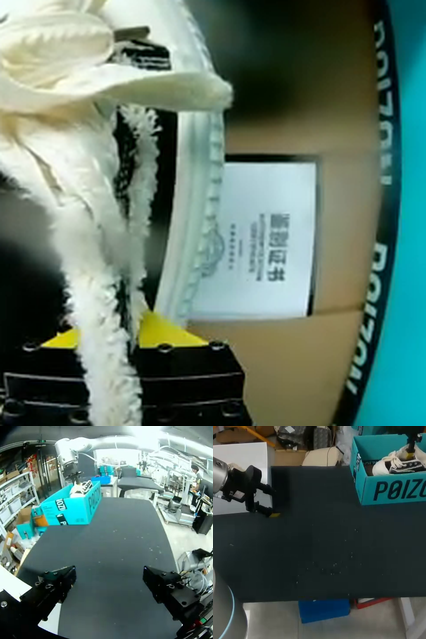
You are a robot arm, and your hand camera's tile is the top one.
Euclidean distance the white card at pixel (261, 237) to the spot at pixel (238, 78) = 4.3 inches
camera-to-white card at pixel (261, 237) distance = 9.9 inches
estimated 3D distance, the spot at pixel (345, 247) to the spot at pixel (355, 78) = 4.7 inches
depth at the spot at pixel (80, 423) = 2.7 inches
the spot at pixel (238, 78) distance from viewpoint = 9.4 inches
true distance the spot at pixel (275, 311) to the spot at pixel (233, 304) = 1.2 inches
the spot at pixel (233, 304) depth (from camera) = 10.1 inches
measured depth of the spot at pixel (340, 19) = 9.1 inches
